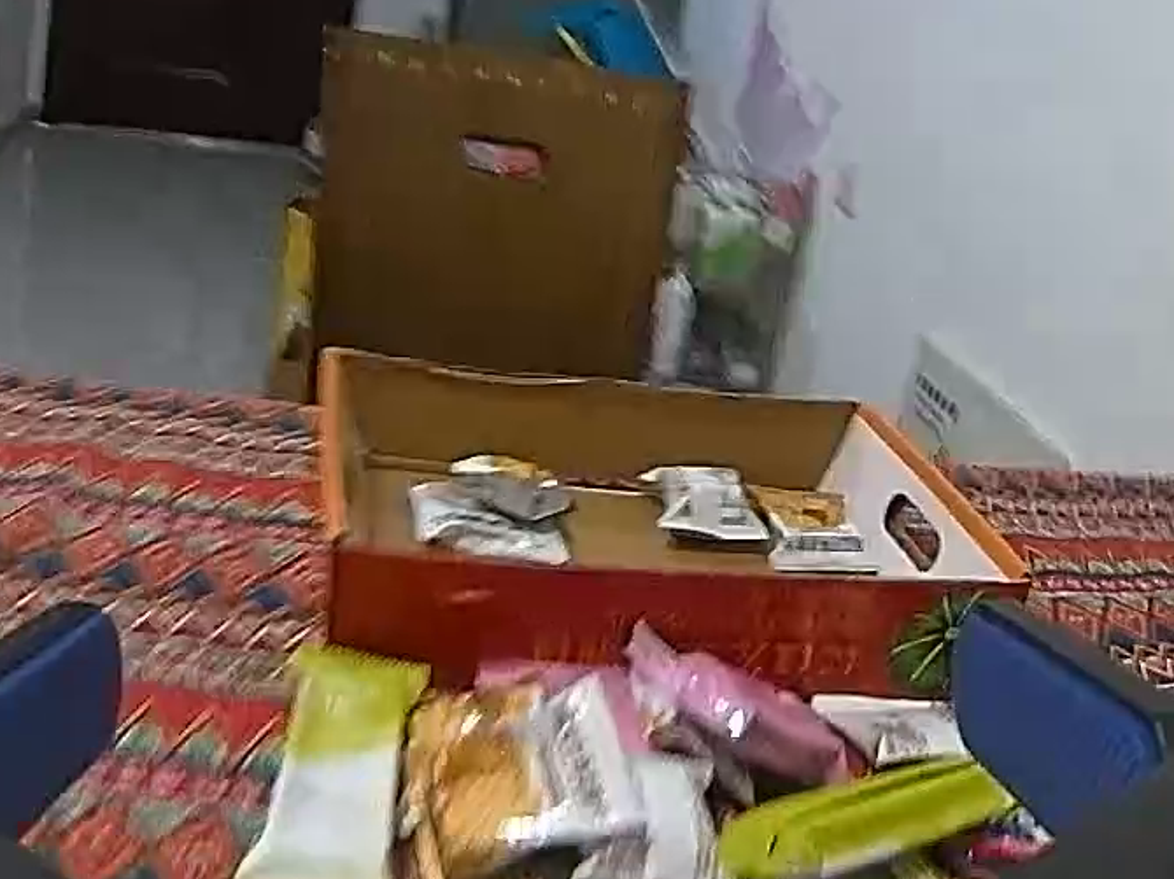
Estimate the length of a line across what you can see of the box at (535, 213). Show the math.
Physical size ≈ 37.1 cm
Edges: (321, 188), (666, 229)
Size in the image = sqrt((666 - 321)^2 + (229 - 188)^2) = 347 px
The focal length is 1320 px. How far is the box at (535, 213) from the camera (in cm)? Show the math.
Depth = focal length * physical size / size in the image = 1320 * 37.1 / 347 = 141.1 cm
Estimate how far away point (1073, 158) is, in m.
1.48
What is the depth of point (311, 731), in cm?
47.1
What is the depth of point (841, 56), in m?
2.22
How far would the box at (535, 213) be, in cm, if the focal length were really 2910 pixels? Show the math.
Depth = focal length * physical size / size in the image = 2910 * 37.1 / 347 = 311.1 cm
